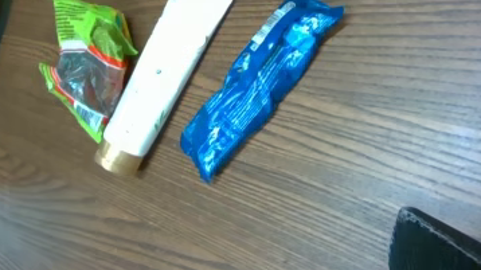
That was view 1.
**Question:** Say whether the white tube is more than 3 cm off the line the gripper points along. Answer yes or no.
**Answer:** Yes.

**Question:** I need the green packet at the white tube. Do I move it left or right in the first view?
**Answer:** Right.

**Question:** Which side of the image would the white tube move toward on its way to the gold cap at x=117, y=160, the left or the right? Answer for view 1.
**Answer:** Left.

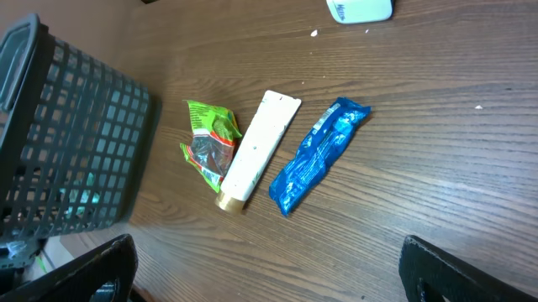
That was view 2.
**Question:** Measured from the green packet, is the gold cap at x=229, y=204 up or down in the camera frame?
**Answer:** Down.

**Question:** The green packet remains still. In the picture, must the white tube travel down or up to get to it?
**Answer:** Down.

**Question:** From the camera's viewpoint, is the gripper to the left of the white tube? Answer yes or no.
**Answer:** Yes.

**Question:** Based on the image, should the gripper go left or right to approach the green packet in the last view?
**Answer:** Left.

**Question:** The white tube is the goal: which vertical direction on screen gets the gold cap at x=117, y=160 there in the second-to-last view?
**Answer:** Up.

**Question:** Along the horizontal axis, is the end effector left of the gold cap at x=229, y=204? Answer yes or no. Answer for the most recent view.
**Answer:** No.

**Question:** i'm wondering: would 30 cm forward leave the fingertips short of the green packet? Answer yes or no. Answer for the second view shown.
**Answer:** Yes.

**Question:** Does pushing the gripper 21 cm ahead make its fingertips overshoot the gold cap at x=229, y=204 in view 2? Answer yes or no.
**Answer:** No.

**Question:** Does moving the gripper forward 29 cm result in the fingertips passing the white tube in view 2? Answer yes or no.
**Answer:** No.

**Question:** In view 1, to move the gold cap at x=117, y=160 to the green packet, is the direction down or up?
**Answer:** Up.

